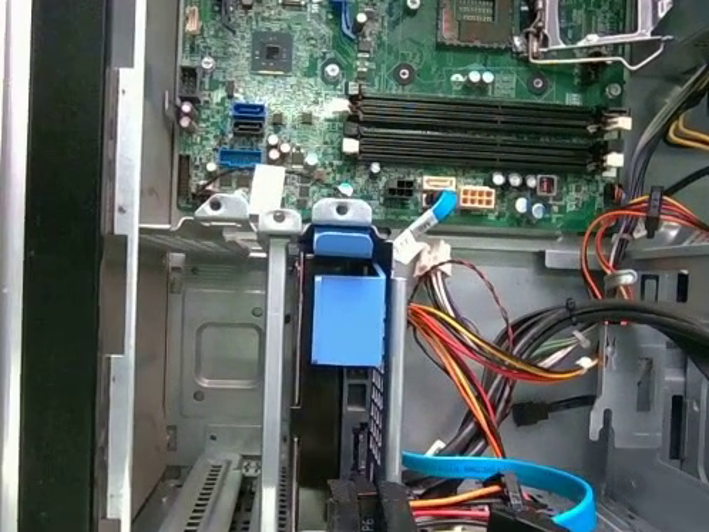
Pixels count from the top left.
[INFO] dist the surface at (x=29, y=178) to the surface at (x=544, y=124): 25.9 centimetres.
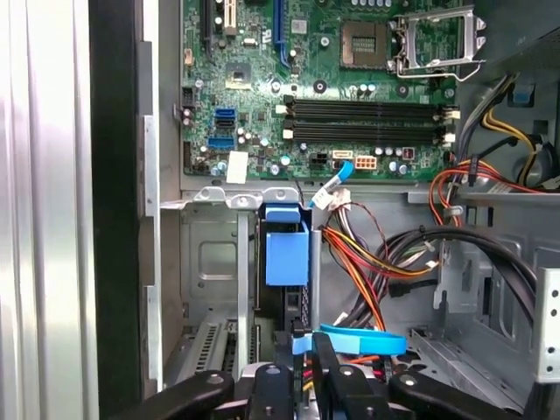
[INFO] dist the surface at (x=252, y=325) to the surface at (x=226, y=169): 15.8 centimetres.
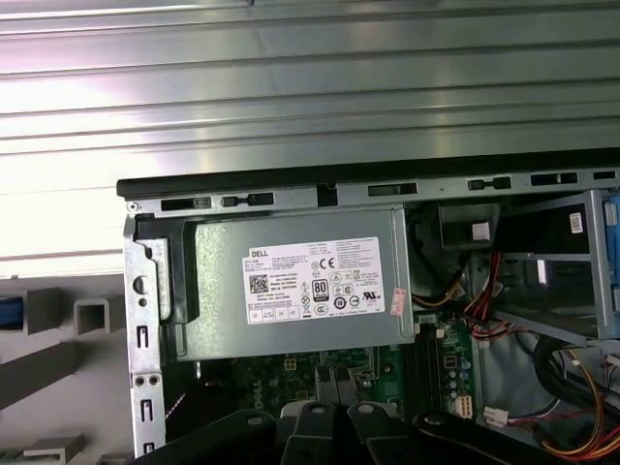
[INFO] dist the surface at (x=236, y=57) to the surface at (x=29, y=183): 23.9 centimetres.
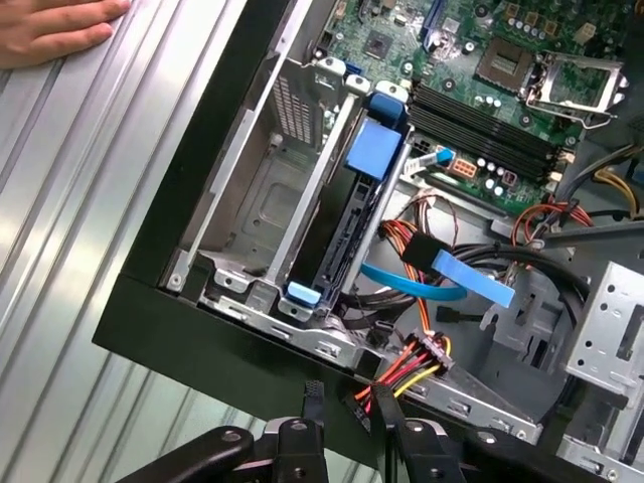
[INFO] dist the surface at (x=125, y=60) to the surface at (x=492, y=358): 42.0 centimetres.
